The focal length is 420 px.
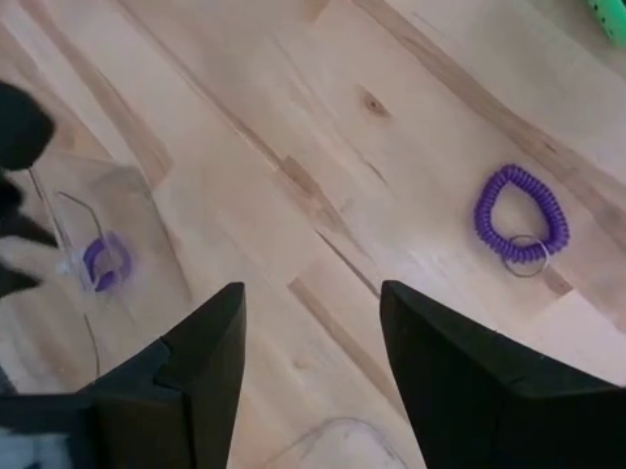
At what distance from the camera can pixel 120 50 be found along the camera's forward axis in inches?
12.90

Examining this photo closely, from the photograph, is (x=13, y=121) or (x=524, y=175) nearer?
(x=13, y=121)

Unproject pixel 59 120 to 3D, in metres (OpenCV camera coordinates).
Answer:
(-0.226, -0.102, 0.359)

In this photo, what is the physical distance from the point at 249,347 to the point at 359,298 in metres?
0.095

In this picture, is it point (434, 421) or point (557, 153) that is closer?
point (434, 421)

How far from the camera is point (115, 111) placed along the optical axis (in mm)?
336

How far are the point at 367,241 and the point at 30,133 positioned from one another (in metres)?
0.203

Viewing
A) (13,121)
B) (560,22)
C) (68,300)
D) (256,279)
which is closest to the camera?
(13,121)

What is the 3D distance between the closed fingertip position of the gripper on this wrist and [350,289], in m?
0.180

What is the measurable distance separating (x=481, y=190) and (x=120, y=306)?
299 millimetres

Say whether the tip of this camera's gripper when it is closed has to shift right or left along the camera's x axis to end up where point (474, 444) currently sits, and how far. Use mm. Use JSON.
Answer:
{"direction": "right", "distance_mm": 23}

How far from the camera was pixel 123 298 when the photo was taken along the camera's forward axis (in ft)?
1.168

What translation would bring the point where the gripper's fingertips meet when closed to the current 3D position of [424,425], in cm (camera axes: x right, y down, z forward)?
(2.0, 2.0, -2.4)

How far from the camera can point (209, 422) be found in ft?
0.225

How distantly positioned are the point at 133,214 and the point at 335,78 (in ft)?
0.641

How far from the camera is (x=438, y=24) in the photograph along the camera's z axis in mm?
251

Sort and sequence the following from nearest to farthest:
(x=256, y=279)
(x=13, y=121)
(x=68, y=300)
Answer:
(x=13, y=121)
(x=256, y=279)
(x=68, y=300)

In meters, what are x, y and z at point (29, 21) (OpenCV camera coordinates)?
(-0.254, -0.191, 0.358)

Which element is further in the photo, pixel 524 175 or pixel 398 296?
pixel 524 175

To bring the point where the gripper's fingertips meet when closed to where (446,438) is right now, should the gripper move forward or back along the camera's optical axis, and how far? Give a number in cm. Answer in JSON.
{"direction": "back", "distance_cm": 3.3}

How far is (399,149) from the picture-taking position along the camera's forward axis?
10.49 inches

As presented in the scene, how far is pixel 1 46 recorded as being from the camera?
14.66 inches

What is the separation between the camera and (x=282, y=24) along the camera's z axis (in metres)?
0.282

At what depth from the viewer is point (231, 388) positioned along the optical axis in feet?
0.279

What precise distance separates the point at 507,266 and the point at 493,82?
0.344ft

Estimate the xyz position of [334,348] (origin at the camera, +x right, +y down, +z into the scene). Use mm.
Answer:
(14, 79, 296)

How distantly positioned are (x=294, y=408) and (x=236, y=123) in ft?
0.697
